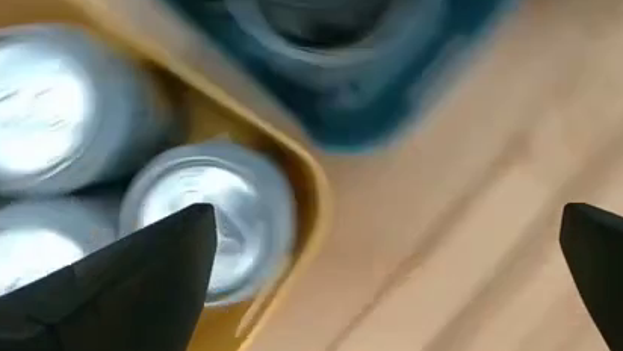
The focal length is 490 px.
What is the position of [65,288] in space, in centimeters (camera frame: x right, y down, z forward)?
(-3.4, 1.5, 7.2)

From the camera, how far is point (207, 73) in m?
0.299

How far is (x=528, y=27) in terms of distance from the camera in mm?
296

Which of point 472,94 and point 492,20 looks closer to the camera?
point 492,20

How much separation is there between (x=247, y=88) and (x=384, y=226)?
0.120 m

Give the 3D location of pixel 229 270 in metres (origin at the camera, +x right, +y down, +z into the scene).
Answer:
(-0.029, 0.034, 0.185)

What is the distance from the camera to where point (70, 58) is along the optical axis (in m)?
0.180

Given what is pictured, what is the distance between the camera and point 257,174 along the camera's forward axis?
18.4cm

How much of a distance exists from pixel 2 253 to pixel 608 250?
193 millimetres

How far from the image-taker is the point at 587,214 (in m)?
0.101

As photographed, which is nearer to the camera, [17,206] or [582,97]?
[17,206]

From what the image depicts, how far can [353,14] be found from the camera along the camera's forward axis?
0.480 feet

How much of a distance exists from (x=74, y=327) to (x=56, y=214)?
13.6 cm

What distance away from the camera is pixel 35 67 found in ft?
0.593

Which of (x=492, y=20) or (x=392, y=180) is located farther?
(x=392, y=180)

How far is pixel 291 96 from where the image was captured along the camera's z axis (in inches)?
10.51

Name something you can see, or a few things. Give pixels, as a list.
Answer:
- yellow tray (304, 192)

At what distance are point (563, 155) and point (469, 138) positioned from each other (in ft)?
0.208
